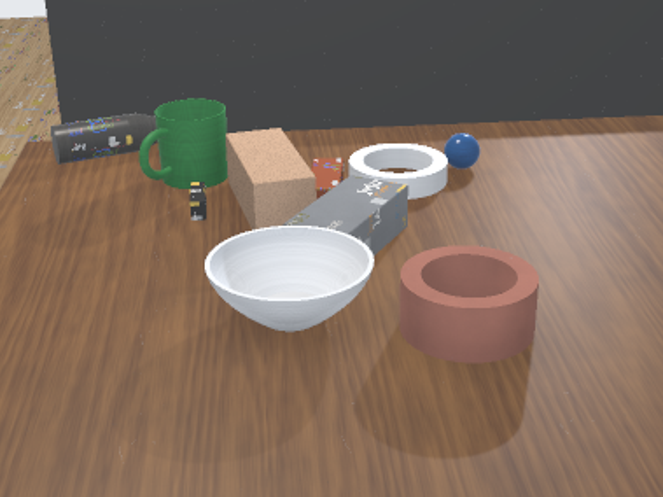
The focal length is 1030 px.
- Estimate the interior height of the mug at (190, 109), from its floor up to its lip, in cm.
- 7.2 cm
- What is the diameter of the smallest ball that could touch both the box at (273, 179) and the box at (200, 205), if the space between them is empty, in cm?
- 3.1 cm
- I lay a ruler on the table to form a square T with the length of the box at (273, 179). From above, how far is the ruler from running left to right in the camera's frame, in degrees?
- 15 degrees
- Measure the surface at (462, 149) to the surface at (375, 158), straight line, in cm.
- 9.7 cm
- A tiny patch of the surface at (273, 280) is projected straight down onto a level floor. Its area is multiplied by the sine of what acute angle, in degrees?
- 48 degrees
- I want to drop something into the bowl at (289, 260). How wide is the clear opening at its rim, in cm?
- 13.0 cm
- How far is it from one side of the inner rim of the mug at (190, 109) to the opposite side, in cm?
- 7.4 cm
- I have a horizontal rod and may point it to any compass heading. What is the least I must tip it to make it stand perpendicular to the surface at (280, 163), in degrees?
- 90 degrees
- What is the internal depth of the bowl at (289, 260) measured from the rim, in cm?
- 4.5 cm
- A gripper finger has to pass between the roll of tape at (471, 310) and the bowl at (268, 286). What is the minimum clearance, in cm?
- 2.2 cm
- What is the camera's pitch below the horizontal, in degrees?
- 26 degrees
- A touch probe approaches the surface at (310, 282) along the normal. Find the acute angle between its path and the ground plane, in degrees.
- 49 degrees
